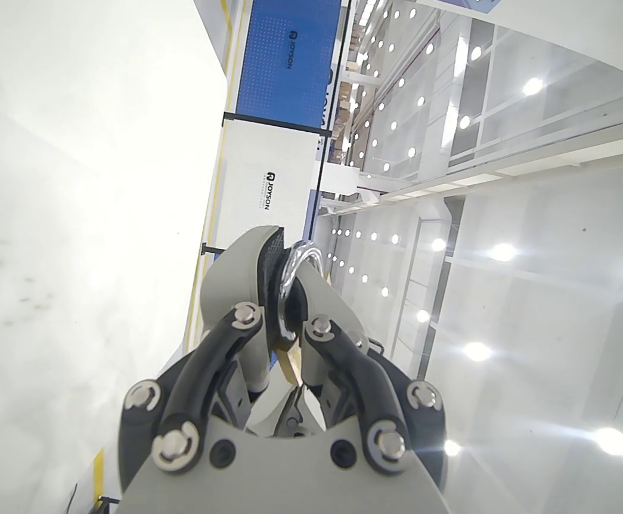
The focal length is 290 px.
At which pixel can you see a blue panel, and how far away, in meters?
[288, 68], 2.785 meters

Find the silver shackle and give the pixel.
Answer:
(301, 256)

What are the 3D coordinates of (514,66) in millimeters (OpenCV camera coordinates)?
(5458, -5110, 7611)

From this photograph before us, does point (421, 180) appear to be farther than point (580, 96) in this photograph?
Yes

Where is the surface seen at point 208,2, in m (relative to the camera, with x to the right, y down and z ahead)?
(-0.730, -1.834, 1.902)

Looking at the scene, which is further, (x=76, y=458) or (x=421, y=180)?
(x=421, y=180)

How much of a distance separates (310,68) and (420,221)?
816.3 cm

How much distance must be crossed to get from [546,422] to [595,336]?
202.7 cm

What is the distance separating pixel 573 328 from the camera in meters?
5.909

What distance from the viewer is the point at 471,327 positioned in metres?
8.075

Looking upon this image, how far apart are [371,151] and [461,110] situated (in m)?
3.313

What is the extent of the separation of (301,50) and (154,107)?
3098 mm

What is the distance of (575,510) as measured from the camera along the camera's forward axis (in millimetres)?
5037

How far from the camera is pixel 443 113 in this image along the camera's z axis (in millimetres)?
9309

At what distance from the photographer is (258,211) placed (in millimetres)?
3009

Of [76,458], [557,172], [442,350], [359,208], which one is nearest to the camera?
[76,458]

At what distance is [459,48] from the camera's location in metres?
8.981

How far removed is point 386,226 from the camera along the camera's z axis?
1086.8 centimetres

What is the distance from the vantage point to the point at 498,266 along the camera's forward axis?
25.801 ft
